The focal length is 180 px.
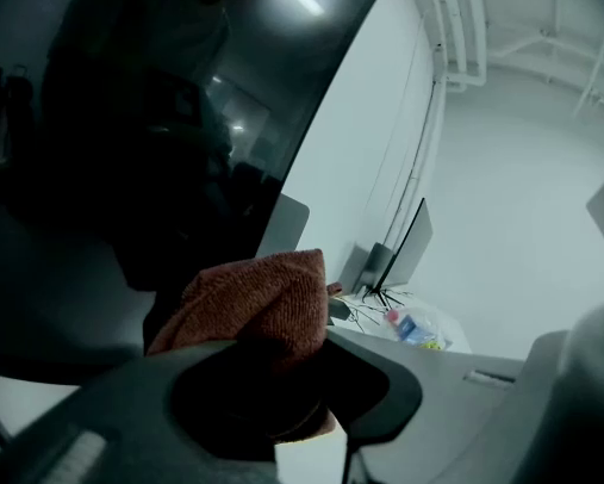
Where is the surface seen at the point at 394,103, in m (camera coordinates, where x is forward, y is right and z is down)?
(0.666, 0.442, -0.648)

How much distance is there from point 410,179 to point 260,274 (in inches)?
57.25

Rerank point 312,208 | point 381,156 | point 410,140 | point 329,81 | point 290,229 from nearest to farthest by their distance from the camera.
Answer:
1. point 329,81
2. point 290,229
3. point 312,208
4. point 381,156
5. point 410,140

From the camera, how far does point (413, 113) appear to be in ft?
2.97

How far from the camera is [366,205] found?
2.591ft

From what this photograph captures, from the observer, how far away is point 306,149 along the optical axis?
399 millimetres

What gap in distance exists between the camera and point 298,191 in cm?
43.3

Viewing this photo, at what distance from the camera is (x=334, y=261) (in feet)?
2.46

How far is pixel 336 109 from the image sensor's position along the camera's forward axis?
0.42 metres

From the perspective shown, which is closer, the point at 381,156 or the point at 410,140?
the point at 381,156

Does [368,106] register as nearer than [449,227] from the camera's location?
Yes

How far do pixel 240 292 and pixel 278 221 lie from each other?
0.22 meters

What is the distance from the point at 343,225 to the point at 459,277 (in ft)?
3.95

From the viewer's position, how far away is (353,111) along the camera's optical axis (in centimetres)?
47.1

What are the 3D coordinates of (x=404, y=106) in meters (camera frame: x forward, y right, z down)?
(0.762, 0.561, -0.727)

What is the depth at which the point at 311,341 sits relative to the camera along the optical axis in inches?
3.36

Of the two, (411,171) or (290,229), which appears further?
(411,171)

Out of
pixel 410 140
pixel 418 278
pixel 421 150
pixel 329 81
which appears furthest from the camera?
pixel 418 278

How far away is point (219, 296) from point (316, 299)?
0.05 meters

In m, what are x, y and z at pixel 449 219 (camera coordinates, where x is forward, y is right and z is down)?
(1.230, 1.200, -0.175)

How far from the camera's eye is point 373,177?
73.8cm

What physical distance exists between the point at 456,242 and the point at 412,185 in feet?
1.93

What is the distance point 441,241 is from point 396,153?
2.870ft
